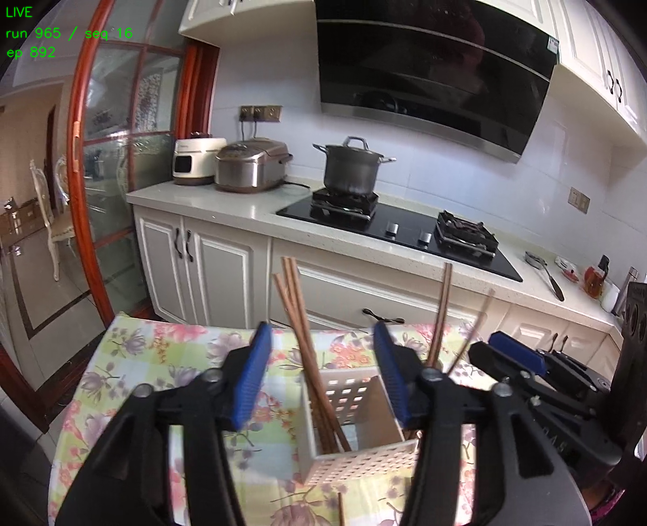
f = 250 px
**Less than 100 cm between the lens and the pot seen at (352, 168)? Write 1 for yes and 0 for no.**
1

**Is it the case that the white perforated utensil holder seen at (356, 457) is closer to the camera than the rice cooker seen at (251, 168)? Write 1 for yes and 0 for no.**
1

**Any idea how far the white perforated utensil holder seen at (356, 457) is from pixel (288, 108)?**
About 132 cm, straight-line.

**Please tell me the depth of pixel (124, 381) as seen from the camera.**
The camera is 27 cm from pixel (124, 381).

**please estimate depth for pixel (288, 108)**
Looks like 106 cm.

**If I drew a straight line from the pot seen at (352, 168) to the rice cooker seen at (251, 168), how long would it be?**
Estimated: 39 cm.

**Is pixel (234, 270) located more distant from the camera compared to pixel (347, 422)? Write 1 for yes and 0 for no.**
1

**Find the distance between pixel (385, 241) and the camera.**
Maybe 66 cm.

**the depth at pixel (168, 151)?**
The camera is 117 cm from pixel (168, 151).

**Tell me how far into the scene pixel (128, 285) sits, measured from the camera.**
Close to 113 cm.

